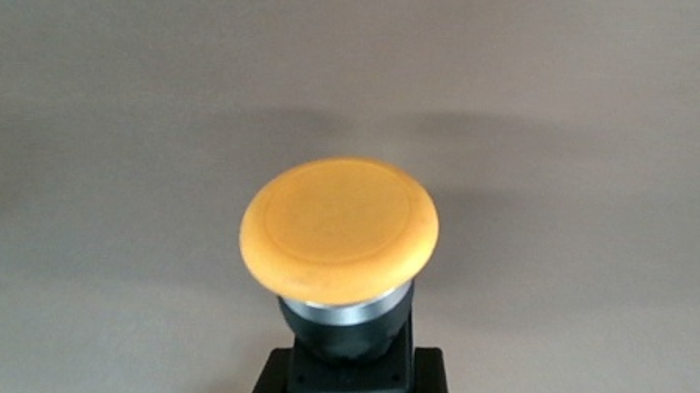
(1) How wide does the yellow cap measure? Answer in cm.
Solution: 3.7cm
